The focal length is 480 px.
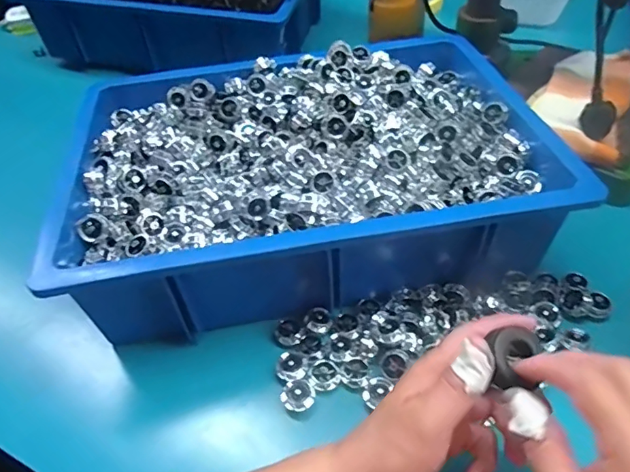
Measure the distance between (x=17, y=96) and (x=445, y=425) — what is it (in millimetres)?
1134

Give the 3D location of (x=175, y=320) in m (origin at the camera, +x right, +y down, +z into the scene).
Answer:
(-0.119, 0.072, 0.412)

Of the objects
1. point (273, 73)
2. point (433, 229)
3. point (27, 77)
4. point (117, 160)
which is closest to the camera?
point (433, 229)

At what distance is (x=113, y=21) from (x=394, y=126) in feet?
1.875

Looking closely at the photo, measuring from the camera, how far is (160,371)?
45.9 cm

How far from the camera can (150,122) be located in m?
0.514

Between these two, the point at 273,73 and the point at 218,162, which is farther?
the point at 273,73

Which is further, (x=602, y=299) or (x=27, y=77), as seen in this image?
(x=27, y=77)

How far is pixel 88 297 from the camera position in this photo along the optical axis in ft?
1.212

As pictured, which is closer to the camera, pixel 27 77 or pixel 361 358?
pixel 361 358

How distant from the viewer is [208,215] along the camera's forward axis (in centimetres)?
43.0

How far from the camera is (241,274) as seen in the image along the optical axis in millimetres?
377

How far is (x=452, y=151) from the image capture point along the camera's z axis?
0.456m

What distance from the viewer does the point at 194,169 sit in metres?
0.481

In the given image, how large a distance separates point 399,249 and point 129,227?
0.767ft

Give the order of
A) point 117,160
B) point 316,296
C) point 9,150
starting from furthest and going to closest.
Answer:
point 9,150 → point 117,160 → point 316,296

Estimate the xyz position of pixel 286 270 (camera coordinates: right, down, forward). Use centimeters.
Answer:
(-2.3, 2.7, 38.1)

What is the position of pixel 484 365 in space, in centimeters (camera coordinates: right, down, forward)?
(9.5, 7.3, 27.2)

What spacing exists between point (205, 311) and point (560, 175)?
13.21 inches

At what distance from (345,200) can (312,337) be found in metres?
0.122

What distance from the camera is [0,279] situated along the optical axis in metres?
2.003

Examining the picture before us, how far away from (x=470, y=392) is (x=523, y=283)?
20.9 centimetres

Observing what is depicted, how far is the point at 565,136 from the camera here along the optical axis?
528 millimetres
